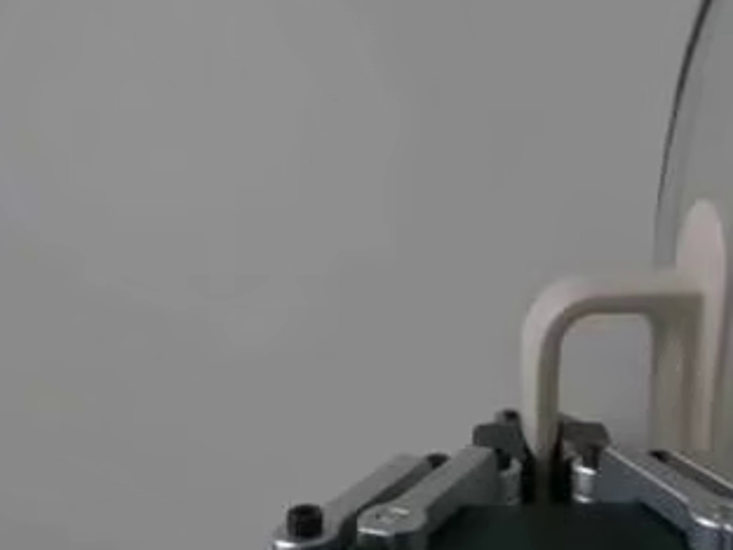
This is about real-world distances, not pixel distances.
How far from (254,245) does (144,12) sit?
204 mm

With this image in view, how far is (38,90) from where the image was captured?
68.1 centimetres

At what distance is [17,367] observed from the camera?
2.507ft

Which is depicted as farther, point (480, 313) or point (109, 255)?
point (109, 255)

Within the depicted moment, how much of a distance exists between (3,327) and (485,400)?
437mm

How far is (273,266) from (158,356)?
0.141m

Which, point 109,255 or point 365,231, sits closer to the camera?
point 365,231

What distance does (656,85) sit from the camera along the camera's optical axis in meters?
0.568

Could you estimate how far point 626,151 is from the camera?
0.587m

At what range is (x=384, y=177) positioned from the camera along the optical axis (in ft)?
2.091

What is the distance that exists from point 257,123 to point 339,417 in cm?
26.6

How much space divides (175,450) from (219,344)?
4.67 inches

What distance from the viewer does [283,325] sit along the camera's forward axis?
696 mm

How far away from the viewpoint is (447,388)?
2.229ft

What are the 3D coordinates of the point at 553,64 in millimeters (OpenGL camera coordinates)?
(145, 164, -581)

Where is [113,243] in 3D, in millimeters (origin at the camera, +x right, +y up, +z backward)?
(-213, 28, -707)

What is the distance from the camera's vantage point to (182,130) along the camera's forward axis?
0.664 metres

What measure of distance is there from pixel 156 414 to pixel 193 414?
0.036m

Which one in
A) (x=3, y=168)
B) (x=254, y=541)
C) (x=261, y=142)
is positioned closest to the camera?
(x=261, y=142)

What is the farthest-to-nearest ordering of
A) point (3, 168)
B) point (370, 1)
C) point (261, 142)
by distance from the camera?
point (3, 168) > point (261, 142) > point (370, 1)

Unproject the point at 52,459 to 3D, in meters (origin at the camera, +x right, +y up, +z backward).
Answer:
(-0.289, -0.172, -0.787)

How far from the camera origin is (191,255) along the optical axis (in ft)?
2.280

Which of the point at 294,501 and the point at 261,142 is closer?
the point at 261,142
